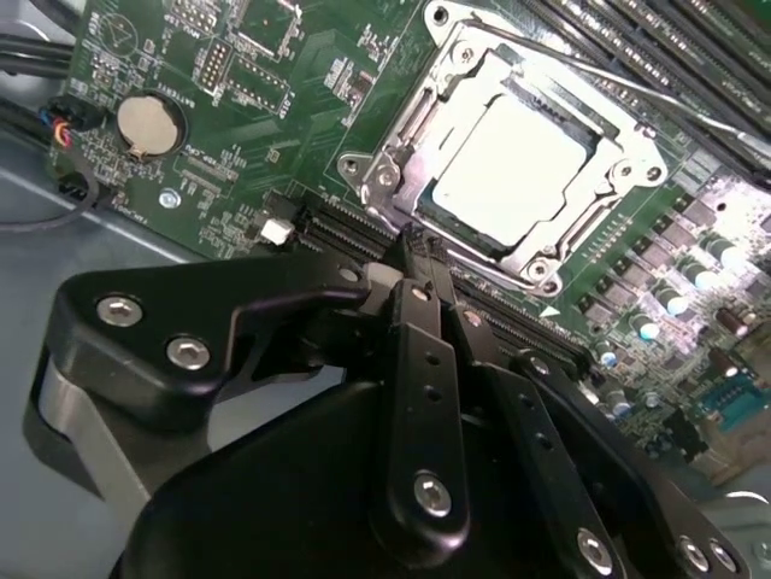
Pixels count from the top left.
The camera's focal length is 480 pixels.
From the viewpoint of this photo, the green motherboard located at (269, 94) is 16.0 cm away.
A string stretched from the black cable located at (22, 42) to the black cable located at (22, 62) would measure 0.6 cm.
